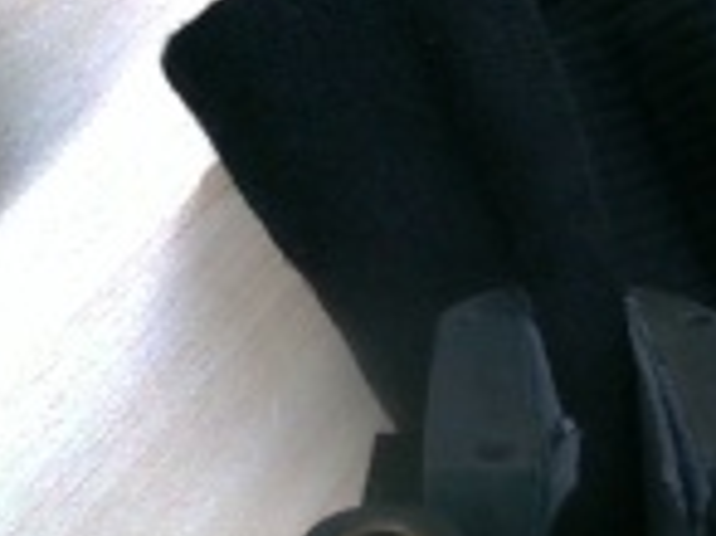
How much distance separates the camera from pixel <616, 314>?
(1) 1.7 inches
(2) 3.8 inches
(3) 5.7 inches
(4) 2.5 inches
2
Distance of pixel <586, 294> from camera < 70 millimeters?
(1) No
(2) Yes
1
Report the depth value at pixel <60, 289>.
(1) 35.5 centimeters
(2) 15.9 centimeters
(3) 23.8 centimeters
2
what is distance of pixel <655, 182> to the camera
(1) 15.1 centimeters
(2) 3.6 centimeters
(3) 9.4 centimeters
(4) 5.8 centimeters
1
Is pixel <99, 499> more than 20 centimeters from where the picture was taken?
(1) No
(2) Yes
1
